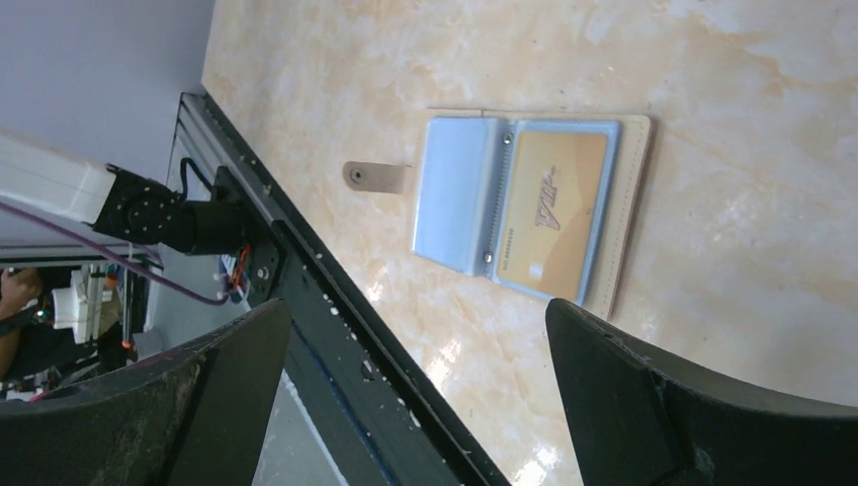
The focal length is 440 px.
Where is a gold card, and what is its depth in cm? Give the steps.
Position in the image: (559, 159)
Edge pixels: (534, 288), (563, 133)
Apparent size = √((563 - 534)² + (288 - 133)²) = 158 px
True size ≈ 8.4 cm
Depth = focal length × true size / apparent size = 440 × 8.4 / 158 = 23.4 cm
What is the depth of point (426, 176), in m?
0.30
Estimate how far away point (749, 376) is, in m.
0.18
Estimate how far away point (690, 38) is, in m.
0.19
